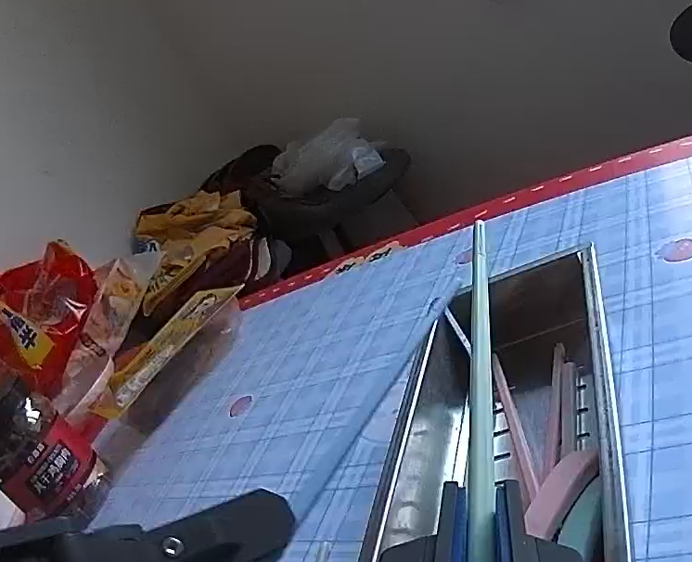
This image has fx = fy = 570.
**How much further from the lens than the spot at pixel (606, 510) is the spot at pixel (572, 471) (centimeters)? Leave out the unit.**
4.7

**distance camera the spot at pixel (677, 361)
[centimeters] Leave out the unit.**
22.4

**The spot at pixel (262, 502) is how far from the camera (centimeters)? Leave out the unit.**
15.3

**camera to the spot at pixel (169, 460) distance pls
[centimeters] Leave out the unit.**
46.4

